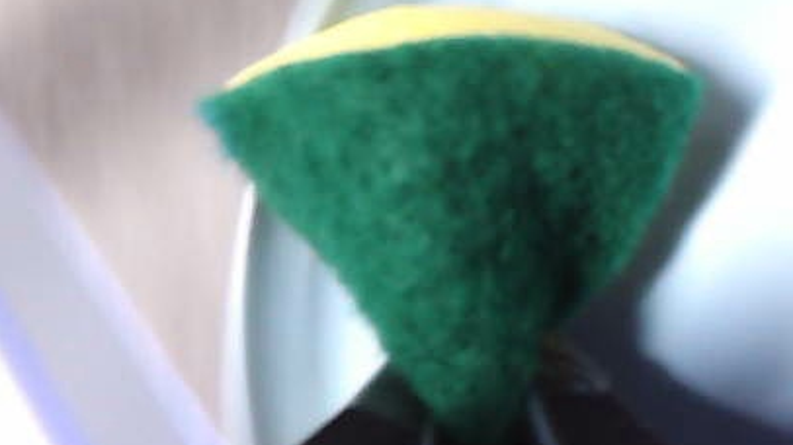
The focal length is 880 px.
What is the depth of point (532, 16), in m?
0.115
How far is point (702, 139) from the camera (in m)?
0.131
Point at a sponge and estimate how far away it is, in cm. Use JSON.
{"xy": [471, 161], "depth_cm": 9.1}
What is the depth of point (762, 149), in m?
0.128
